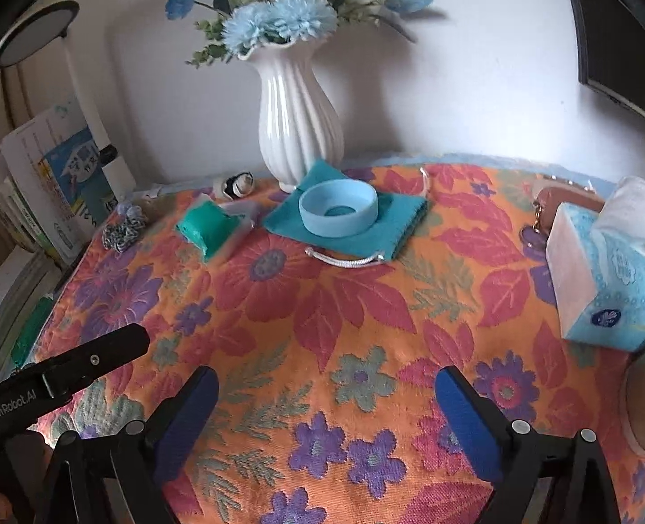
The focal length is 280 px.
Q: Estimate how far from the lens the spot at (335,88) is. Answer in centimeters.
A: Close to 32.5 centimeters.
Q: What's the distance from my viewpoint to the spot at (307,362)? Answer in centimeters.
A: The spot at (307,362) sits about 14.8 centimeters away.
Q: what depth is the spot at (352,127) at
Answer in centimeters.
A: The camera is 36.0 centimeters from the spot at (352,127).
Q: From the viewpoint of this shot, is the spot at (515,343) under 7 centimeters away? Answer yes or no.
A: No.
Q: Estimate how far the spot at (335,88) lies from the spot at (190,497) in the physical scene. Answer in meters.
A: Straight line: 0.440 meters.
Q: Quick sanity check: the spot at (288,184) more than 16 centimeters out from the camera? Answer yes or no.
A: Yes.
